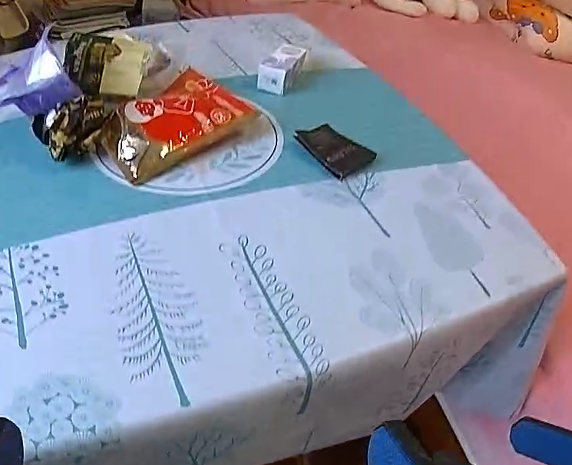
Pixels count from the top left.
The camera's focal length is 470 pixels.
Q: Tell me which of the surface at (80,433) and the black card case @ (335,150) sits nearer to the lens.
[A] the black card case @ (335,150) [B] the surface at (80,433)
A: B
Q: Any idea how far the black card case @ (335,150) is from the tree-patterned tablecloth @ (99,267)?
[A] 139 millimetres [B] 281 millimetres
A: B
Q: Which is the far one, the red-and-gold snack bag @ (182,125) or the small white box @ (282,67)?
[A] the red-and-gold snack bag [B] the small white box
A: B
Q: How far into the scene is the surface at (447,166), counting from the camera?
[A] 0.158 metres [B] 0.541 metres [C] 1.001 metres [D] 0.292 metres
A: B
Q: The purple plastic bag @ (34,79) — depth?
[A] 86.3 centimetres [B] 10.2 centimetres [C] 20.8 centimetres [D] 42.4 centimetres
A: D
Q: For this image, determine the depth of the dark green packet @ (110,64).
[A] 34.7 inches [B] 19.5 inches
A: B
